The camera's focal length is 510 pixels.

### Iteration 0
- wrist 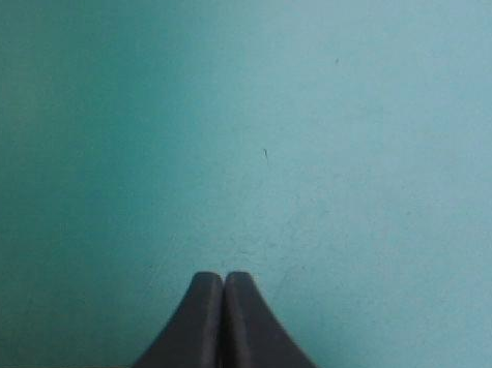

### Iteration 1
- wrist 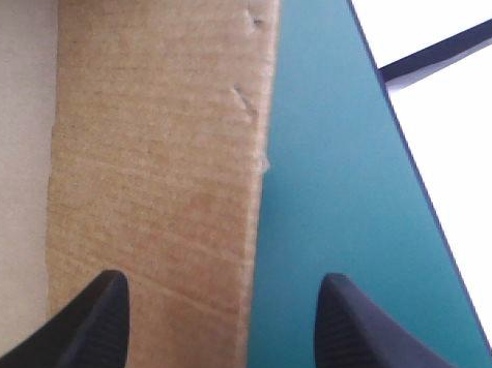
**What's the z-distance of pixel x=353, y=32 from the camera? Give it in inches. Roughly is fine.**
Pixel x=353, y=32 sits about 8 inches away.

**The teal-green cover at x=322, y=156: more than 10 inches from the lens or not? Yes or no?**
No

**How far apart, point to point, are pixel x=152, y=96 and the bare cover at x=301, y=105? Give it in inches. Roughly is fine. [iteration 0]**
roughly 5 inches

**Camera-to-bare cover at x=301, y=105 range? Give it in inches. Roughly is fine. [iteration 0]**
Roughly 15 inches from the viewpoint.

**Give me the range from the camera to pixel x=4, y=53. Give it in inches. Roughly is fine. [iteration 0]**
Estimated at 16 inches.

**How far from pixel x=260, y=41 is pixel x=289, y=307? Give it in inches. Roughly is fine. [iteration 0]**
roughly 8 inches

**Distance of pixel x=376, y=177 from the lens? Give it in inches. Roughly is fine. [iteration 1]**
The depth is 8 inches.

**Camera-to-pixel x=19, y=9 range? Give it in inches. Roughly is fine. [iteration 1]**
Pixel x=19, y=9 sits about 9 inches away.

